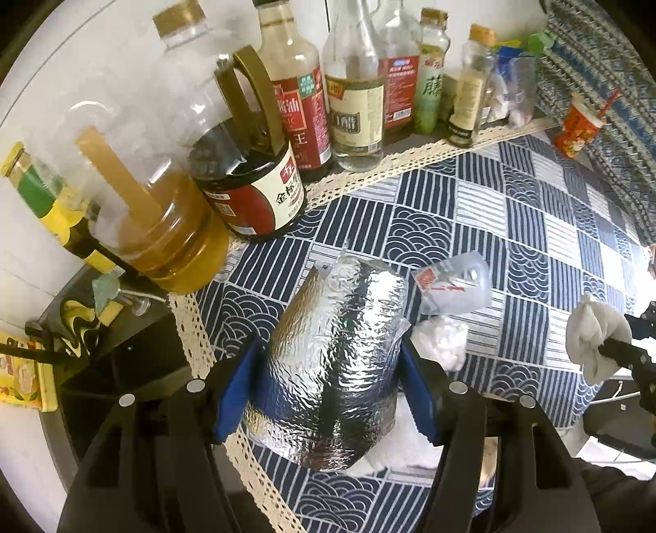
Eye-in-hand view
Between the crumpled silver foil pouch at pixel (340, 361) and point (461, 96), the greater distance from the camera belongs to point (461, 96).
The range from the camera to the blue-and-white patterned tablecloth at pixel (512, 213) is 11 in.
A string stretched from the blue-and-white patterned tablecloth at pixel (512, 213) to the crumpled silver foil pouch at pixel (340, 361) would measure 13 in.
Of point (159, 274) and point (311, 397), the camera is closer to point (311, 397).
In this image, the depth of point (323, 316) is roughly 3 in.
